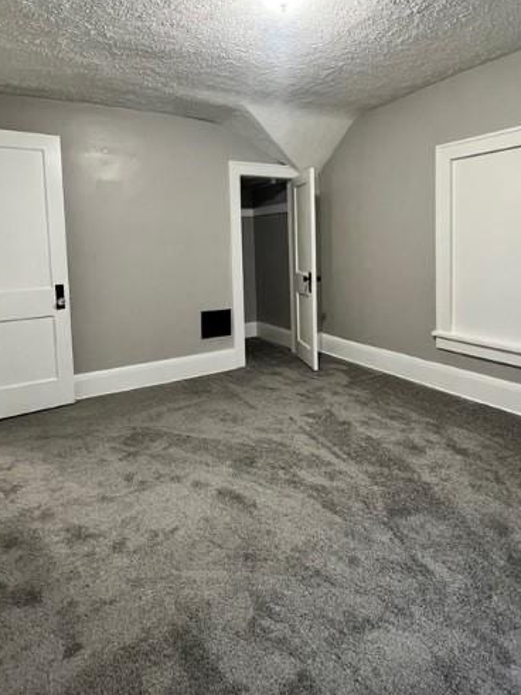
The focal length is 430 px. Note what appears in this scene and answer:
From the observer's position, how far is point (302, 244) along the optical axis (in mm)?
4372

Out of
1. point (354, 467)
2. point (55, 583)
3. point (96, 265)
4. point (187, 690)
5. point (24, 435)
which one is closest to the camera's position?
point (187, 690)

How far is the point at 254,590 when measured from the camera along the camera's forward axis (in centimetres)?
174

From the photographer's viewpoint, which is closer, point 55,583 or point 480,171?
point 55,583

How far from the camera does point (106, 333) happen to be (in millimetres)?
3784

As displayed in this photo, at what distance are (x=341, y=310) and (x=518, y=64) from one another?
8.41ft

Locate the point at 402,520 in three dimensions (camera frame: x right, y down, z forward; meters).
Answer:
(0.64, 0.75, 2.12)

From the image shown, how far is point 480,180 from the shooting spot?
3014 mm

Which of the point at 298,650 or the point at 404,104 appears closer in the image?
the point at 298,650

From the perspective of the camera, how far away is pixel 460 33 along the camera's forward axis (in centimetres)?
231

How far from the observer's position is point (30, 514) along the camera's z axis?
7.25 feet

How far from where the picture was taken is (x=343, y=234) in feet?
14.2

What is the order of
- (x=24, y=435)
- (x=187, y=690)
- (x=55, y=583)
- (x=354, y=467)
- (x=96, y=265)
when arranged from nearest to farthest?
(x=187, y=690) → (x=55, y=583) → (x=354, y=467) → (x=24, y=435) → (x=96, y=265)

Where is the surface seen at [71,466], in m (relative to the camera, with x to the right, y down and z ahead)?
(-1.10, 0.65, 2.64)

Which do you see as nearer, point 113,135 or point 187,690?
point 187,690

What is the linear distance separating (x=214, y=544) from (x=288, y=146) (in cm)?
342

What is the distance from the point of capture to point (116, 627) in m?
1.60

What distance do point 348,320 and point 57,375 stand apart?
9.03 feet

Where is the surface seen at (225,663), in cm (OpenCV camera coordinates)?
(-11, 92, 148)

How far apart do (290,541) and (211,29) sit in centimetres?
260

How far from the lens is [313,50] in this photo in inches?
96.3

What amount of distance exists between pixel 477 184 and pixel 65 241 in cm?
319

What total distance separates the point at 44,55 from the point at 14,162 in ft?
2.77
